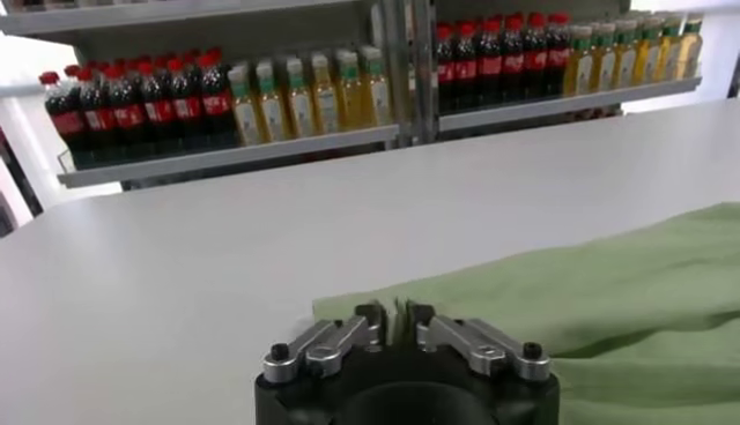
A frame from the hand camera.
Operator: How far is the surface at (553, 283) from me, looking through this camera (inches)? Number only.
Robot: 10.7
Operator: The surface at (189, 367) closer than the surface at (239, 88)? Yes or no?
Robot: Yes
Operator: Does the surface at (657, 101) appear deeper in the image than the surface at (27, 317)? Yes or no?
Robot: Yes
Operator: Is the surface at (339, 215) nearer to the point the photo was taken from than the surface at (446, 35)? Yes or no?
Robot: Yes
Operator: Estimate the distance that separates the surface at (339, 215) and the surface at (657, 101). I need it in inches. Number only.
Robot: 79.6
